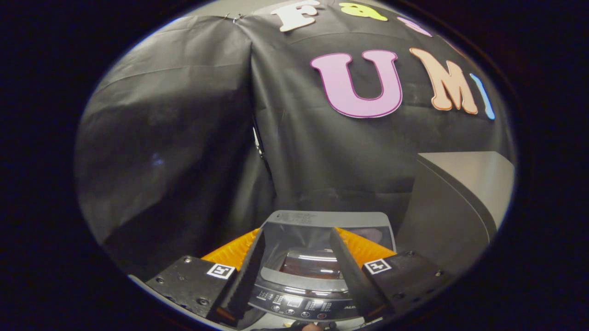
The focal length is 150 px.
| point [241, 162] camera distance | 41.8 cm |
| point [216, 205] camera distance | 35.7 cm |
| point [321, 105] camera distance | 35.5 cm |
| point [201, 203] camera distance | 32.2 cm |
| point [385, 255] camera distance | 7.8 cm |
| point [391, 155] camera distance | 33.4 cm |
